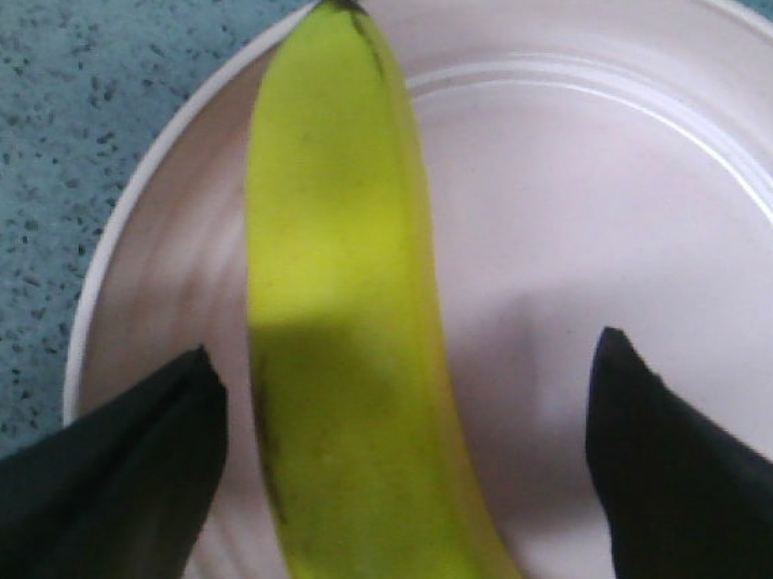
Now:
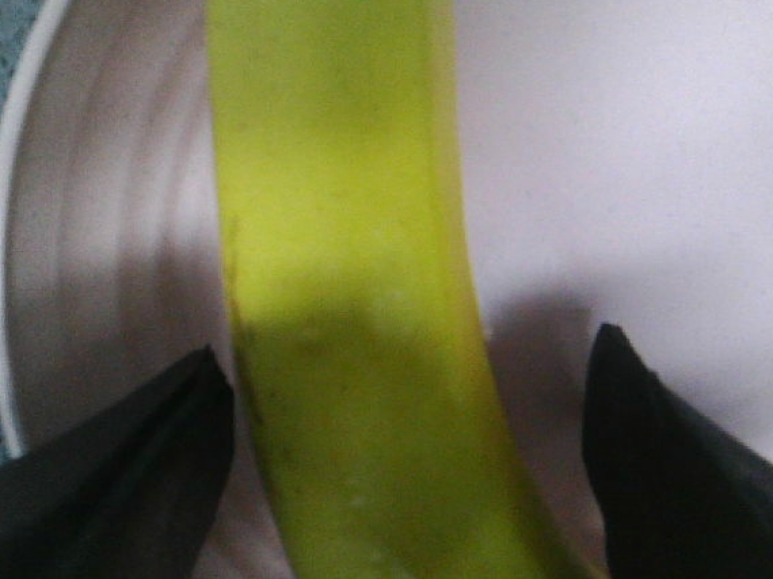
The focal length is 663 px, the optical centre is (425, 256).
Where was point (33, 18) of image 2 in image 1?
[103, 186]
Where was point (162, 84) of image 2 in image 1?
[209, 243]
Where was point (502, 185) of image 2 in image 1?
[477, 313]
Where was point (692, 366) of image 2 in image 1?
hidden
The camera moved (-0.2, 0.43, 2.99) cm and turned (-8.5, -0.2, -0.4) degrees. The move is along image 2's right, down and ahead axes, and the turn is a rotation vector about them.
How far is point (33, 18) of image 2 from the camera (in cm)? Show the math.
In image 1: (103, 186)
Lens distortion: small
With the camera's turn undone = (103, 186) rotated by (8.5, 0.2, 0.4) degrees = (98, 82)
Disparity in x = 98 − 33 = 65 px
Pixels from centre = 98 − 425 = -327 px
Depth = (focal length × move right − pixels from centre × move ahead) / disparity = (663 × (-0.2) − (-327) × 2.99) / 65 = (-132.6 − (-977.73)) / 65 = 845.13 / 65 = 13.0 cm
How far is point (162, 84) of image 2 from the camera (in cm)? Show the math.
In image 1: (209, 243)
Lens distortion: small
With the camera's turn undone = (209, 243) rotated by (8.5, 0.2, 0.4) degrees = (209, 142)
Disparity in y = 142 − 84 = 58 px
Pixels from centre = 142 − 256 = -114 px
Depth = (focal length × move down − pixels from centre × move ahead) / disparity = (663 × 0.43 − (-114) × 2.99) / 58 = (285.09 − (-340.86)) / 58 = 625.95 / 58 = 10.8 cm
